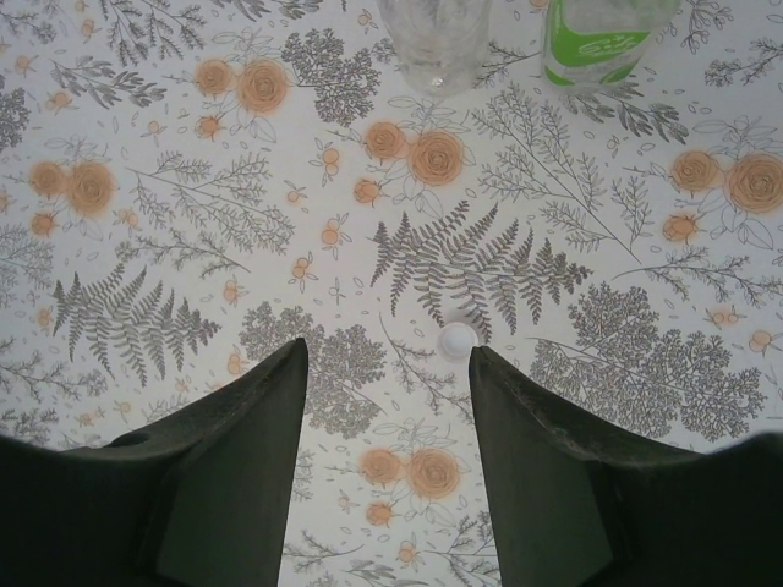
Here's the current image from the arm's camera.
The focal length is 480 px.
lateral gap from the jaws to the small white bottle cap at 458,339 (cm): 4.9 right
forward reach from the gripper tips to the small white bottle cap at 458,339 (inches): 4.8
